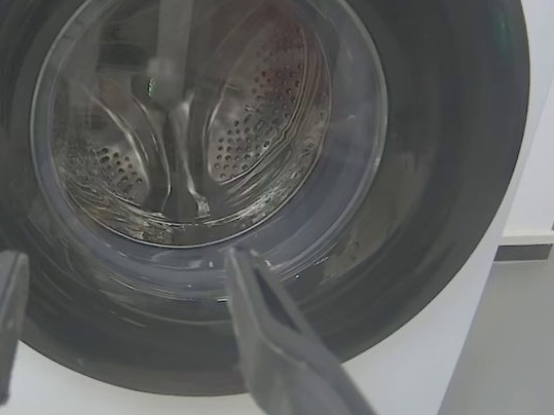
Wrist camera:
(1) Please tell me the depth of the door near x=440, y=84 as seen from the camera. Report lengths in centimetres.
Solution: 44.7 cm.
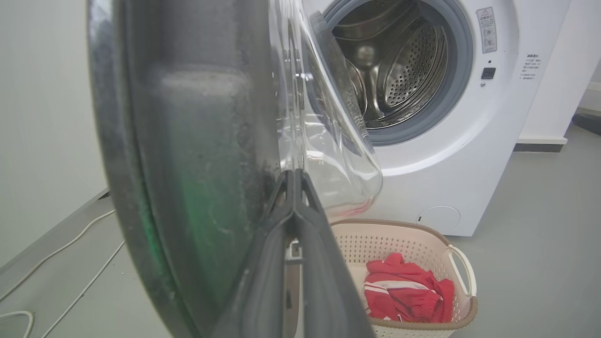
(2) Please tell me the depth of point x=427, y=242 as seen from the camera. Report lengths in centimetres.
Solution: 54.8 cm.
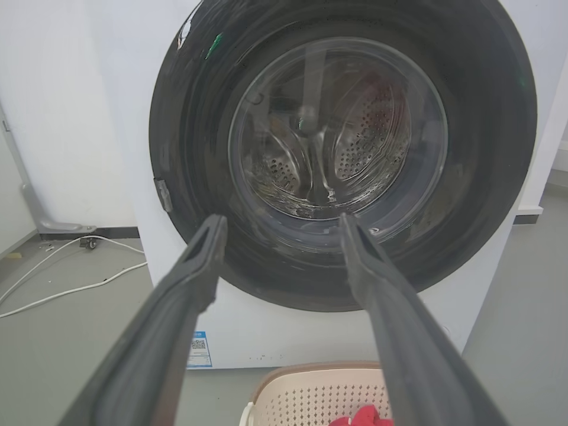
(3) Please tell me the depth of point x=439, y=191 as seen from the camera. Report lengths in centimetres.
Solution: 41.1 cm.
